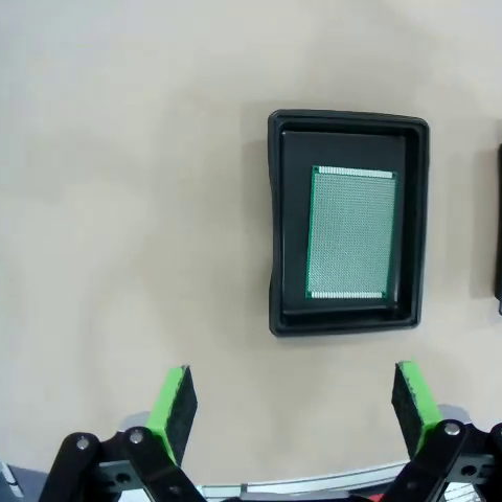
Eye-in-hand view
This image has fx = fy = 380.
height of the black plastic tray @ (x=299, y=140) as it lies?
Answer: ~1.2 inches
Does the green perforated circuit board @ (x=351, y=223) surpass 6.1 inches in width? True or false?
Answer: false
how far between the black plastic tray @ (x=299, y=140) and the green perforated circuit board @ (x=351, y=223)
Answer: ~3.5 inches
